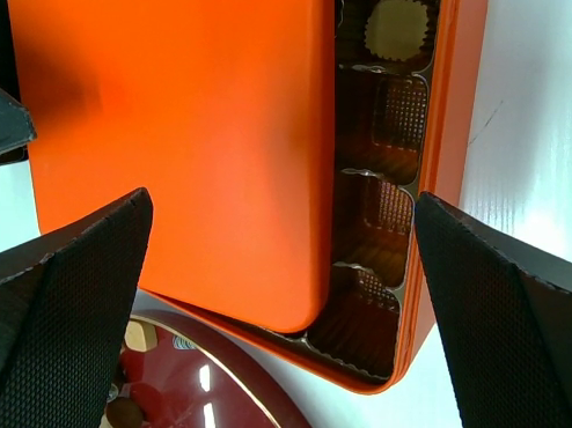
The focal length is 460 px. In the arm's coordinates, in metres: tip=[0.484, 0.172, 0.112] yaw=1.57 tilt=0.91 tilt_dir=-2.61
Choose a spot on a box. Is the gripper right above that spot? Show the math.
Box: at (281, 220)
Where the gripper would land: (324, 189)
Gap right in the image ≈ -0.017 m
Gap up in the image ≈ -0.014 m
Image right, in the arm's axes = (cos(yaw), sin(yaw)) = (cos(1.57), sin(1.57)) = (0.001, 1.000)
Image up, in the arm's axes = (-sin(yaw), cos(yaw)) = (-1.000, 0.001)
Move = gap right × image right + gap up × image up = -0.017 × (0.001, 1.000) + (-0.014) × (-1.000, 0.001) = (0.014, -0.017) m
New position = tip + move = (0.484, 0.172) + (0.014, -0.017) = (0.498, 0.155) m
Distance to move = √(0.014² + (-0.017)²) = 0.022 m
Lined up (within 0.02 m)? 0.022 ≥ 0.02, so no
